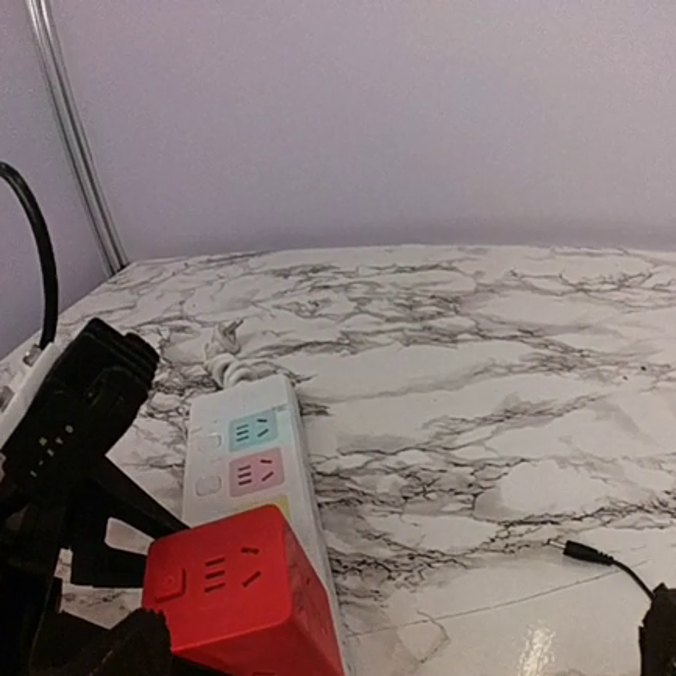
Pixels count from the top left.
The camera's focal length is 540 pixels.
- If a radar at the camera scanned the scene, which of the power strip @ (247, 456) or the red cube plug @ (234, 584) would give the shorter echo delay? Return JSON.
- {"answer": "the red cube plug"}
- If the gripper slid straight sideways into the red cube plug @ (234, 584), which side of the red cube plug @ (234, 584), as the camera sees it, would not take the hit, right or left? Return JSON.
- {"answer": "left"}
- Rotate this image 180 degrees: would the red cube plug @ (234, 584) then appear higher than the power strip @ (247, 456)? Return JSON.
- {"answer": "yes"}
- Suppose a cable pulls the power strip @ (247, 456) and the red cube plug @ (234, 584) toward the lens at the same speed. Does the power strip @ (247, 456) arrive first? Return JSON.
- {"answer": "no"}
